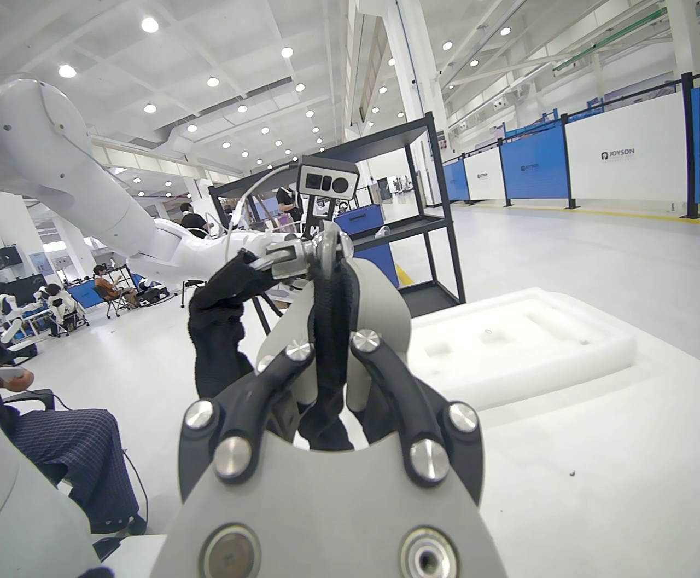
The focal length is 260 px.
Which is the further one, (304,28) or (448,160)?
(448,160)

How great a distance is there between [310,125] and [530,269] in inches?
235.65

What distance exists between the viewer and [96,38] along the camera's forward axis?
2858 millimetres

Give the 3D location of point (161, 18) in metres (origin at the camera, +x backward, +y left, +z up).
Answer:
(-2.956, 2.110, 3.163)

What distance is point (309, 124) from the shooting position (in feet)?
20.592

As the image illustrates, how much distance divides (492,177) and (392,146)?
436.4cm

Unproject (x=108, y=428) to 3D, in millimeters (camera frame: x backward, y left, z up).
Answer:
(-756, 679, -452)

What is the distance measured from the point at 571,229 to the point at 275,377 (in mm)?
3587

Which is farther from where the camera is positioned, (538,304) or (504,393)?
(538,304)

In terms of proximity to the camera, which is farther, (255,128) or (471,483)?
(255,128)

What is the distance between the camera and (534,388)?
32.2 centimetres

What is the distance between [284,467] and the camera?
0.184 ft

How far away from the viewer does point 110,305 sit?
462.4 cm

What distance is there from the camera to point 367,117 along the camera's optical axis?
564.6 cm

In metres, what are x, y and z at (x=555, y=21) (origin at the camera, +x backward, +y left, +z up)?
(-3.927, -3.834, 4.437)

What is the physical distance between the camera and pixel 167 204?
5.923 m

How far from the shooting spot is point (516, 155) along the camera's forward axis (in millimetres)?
3806

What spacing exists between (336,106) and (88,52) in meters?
4.579

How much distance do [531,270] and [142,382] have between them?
3.144 meters

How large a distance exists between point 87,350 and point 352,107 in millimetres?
6227

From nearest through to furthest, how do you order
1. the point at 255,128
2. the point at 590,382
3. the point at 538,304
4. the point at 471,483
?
the point at 471,483, the point at 590,382, the point at 538,304, the point at 255,128

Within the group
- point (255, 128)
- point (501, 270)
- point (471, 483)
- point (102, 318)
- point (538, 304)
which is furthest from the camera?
point (255, 128)

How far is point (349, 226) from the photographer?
213.7cm
